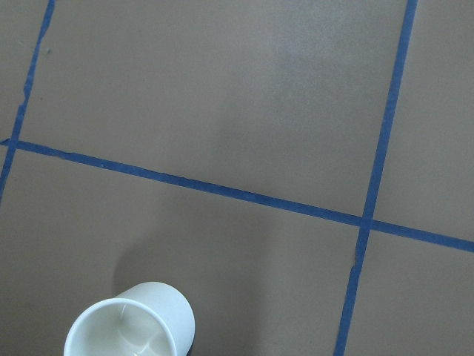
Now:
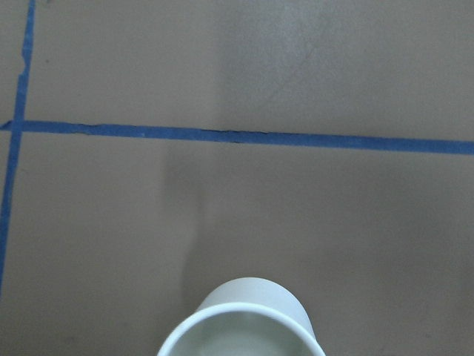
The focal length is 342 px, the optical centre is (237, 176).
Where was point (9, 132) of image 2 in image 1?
[7, 147]
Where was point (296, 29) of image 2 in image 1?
[223, 106]
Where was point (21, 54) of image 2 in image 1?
[23, 90]
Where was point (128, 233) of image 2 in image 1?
[81, 235]
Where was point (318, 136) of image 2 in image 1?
[225, 187]
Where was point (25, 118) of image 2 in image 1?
[19, 138]
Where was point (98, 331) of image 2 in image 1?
[49, 302]
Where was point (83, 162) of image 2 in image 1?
[56, 178]
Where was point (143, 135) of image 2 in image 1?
[102, 166]
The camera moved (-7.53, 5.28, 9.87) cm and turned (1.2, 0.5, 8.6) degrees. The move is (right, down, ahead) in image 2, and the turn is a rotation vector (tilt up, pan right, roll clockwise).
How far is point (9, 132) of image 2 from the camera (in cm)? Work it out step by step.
Match in image 1: (7, 147)
Lens distortion: small
Corrected for the turn = (7, 147) rotated by (-1.2, -0.5, -8.6) degrees = (2, 189)
Shift in y = 189 - 132 = 57 px
Pixels from centre = 189 - 176 = 13 px
Depth = (focal length · move down - pixels from centre · move ahead) / shift = (342 · 5.28 - 13 · 9.87) / 57 = (1805.76 - 128.31) / 57 = 1677.45 / 57 = 29.4 cm
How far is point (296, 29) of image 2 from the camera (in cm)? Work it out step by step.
Match in image 1: (223, 106)
Lens distortion: small
Corrected for the turn = (223, 106) rotated by (-1.2, -0.5, -8.6) degrees = (210, 116)
Shift in y = 116 - 29 = 87 px
Pixels from centre = 116 - 176 = -60 px
Depth = (focal length · move down - pixels from centre · move ahead) / shift = (342 · 5.28 - (-60) · 9.87) / 87 = (1805.76 - (-592.2)) / 87 = 2397.96 / 87 = 27.6 cm
